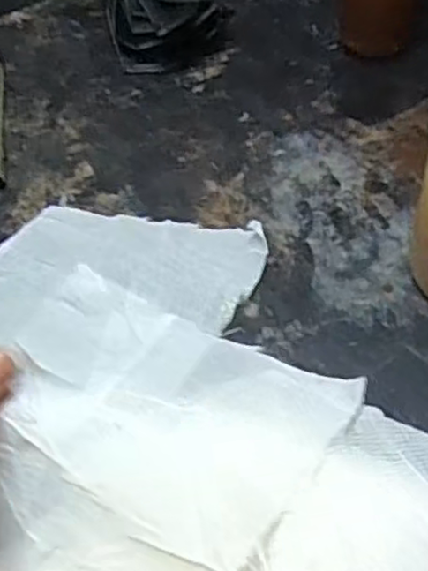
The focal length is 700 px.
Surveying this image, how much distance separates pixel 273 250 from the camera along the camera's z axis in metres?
0.475

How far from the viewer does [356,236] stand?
481mm

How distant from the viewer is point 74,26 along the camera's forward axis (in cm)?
64.0

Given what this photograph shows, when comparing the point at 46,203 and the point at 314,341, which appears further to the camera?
the point at 46,203

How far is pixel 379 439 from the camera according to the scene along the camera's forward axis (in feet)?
1.170

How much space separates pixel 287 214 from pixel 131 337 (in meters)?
0.186

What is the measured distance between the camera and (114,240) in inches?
19.00

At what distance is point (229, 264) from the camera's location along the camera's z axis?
1.517 feet

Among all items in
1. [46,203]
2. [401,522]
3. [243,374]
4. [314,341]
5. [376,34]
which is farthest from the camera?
[376,34]

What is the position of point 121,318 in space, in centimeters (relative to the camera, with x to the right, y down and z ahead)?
(-4.6, 1.7, 35.4)

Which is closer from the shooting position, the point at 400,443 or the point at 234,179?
the point at 400,443

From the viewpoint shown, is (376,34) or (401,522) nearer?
(401,522)

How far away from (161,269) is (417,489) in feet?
0.715

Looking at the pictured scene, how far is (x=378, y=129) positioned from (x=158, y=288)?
0.723 feet

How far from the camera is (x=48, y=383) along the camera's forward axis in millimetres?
336

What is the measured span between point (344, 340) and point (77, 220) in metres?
0.203

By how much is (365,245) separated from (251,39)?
0.797 feet

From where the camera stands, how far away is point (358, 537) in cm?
32.3

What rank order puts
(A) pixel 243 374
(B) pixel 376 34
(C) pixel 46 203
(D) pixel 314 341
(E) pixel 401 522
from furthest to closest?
(B) pixel 376 34
(C) pixel 46 203
(D) pixel 314 341
(A) pixel 243 374
(E) pixel 401 522

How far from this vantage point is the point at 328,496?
33.5 centimetres

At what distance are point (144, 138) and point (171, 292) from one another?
150 millimetres

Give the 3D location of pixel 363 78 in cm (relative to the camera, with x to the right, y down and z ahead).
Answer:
(12.2, -16.8, 58.1)

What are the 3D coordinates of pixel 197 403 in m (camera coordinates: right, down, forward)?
(-0.009, 0.061, 0.357)
